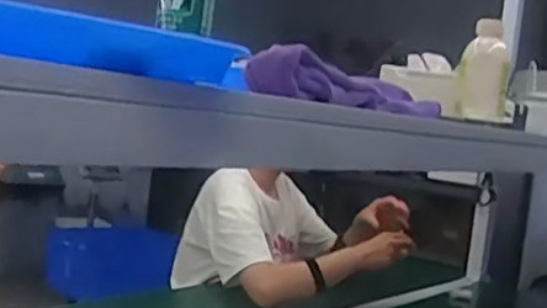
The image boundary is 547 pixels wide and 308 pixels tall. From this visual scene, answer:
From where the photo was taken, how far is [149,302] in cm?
166.1

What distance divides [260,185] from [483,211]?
74.3 centimetres

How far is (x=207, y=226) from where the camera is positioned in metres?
1.700

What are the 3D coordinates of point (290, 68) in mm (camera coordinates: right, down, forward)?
(16, -81, 694)

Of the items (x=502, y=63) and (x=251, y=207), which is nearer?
(x=502, y=63)

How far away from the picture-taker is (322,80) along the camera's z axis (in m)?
0.738

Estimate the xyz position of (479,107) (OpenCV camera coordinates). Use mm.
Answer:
(317, -71, 1126)

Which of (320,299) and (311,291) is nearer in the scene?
(311,291)

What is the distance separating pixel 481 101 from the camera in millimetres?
1125

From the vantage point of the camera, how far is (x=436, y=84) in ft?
4.010

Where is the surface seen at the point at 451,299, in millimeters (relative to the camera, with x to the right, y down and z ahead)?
(462, 379, 1892)

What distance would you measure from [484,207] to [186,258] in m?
0.933

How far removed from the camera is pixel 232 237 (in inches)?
62.83

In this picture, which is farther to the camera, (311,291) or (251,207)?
(251,207)

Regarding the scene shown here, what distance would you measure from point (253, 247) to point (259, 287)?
0.111 meters

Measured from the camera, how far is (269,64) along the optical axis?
2.306 ft

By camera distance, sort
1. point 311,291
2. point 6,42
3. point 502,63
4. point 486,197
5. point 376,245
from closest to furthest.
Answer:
point 6,42
point 502,63
point 311,291
point 376,245
point 486,197

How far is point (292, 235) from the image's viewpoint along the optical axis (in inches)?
76.87

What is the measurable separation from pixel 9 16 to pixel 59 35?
0.098 ft

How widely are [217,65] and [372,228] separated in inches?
52.75

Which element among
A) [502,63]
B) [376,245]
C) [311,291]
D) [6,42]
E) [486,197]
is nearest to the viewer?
[6,42]

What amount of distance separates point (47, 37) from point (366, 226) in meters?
1.458

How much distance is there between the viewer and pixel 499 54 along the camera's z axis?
1105 mm
